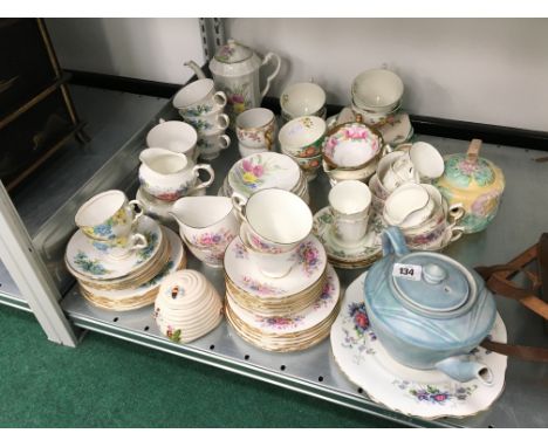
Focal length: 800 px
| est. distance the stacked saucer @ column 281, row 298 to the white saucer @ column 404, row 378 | 20.1 cm. |
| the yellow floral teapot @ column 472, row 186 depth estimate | 123.9 cm. |
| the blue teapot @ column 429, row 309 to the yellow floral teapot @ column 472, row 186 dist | 31.4 cm. |
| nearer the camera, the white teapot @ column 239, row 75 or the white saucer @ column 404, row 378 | The white saucer. |
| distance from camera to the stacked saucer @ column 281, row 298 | 112.6 cm. |
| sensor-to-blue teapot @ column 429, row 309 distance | 99.7 cm. |
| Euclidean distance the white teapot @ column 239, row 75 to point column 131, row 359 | 54.1 cm. |
